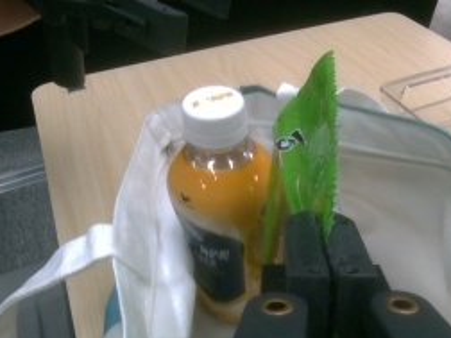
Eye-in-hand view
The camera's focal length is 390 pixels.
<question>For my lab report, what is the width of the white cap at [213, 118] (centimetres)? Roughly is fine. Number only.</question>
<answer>3</answer>
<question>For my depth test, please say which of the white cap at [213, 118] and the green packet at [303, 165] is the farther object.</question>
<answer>white cap</answer>
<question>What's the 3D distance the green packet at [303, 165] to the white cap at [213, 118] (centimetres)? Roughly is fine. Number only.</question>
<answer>6</answer>
